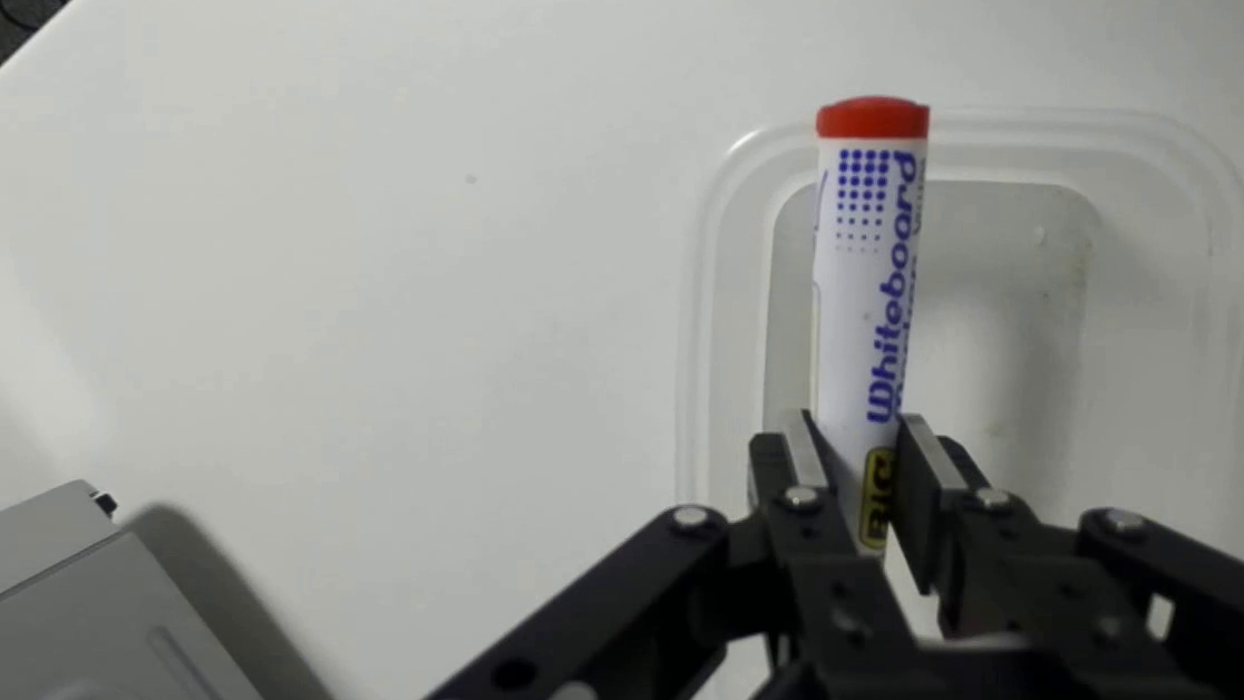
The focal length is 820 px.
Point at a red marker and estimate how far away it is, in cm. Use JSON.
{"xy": [872, 304], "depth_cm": 15.0}
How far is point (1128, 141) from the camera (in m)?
0.206
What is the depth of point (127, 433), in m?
0.284
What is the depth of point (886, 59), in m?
0.209
